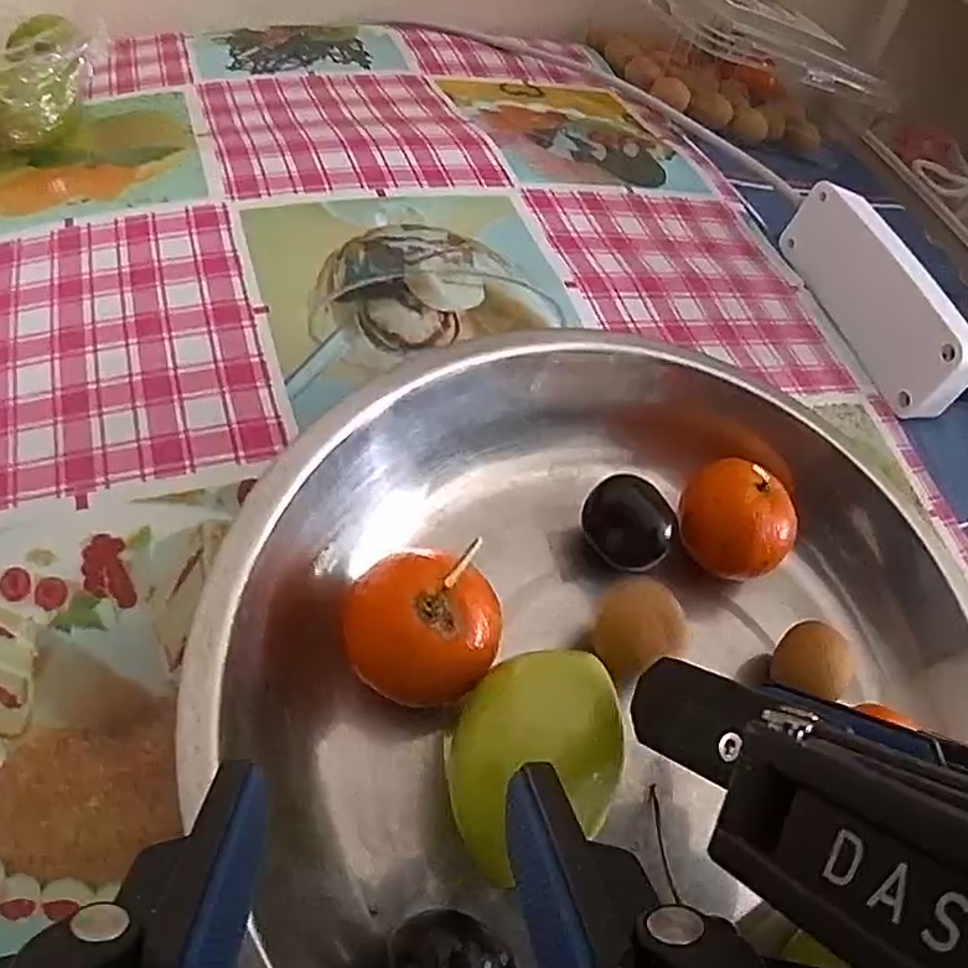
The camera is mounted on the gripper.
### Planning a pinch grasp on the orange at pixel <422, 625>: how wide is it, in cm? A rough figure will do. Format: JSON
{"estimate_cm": 4}

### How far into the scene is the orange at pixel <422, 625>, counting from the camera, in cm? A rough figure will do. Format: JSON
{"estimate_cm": 16}

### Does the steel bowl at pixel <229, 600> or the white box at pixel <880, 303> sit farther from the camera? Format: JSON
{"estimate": "white box"}

